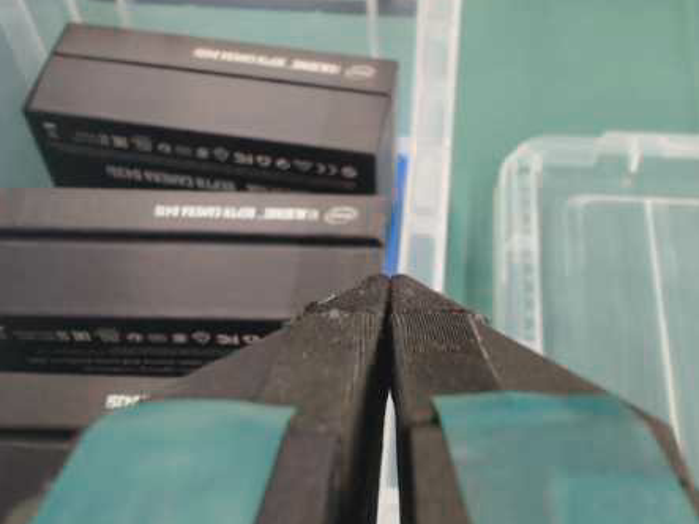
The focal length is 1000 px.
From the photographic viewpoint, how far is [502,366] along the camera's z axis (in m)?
0.105

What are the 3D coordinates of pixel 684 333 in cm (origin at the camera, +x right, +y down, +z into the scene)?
(15.5, 3.3, 46.1)

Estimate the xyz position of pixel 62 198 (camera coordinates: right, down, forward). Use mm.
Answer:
(-101, -23, 357)

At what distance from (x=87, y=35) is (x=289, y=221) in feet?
0.406

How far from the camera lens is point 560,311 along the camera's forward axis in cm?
46.9

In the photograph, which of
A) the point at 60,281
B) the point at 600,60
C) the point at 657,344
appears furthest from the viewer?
the point at 600,60

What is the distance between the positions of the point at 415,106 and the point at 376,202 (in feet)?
0.141

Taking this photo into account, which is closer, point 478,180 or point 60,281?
point 60,281

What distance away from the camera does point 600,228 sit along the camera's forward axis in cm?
49.9

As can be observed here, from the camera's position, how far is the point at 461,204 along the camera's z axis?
514 mm

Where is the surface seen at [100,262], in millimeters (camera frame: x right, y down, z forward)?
(-84, 0, 342)

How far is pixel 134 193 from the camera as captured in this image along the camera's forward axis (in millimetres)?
358

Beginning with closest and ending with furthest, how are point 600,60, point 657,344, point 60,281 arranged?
point 60,281 < point 657,344 < point 600,60

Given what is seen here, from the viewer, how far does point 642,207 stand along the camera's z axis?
506mm

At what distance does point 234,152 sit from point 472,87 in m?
0.223

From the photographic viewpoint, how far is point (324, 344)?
4.49 inches

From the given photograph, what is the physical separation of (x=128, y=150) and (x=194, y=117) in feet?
0.104

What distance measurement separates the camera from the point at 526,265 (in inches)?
18.76

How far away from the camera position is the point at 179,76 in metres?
0.392

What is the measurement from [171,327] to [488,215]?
0.223 metres

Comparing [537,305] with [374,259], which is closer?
[374,259]

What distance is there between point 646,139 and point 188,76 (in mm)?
255

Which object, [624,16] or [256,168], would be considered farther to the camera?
[624,16]
